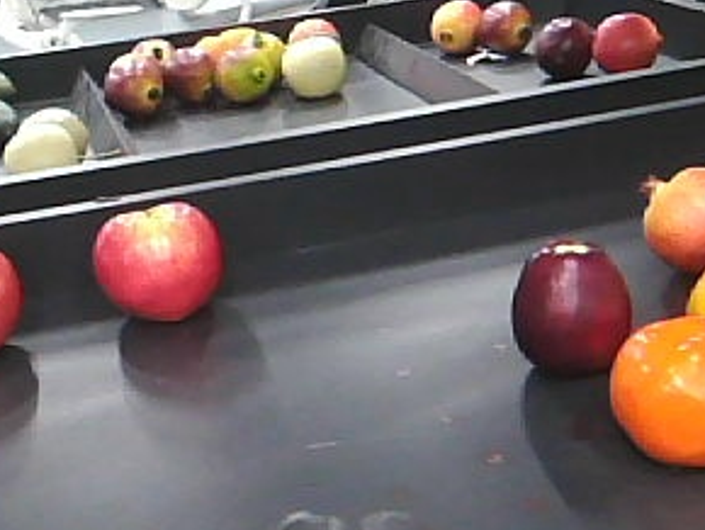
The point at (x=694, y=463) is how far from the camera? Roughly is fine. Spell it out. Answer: six hundred thirty-nine millimetres
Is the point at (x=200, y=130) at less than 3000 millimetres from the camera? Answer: yep
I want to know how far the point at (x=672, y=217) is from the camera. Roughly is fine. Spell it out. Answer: eight hundred eighty-one millimetres
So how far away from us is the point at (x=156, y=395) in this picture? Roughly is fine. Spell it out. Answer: eight hundred eighteen millimetres
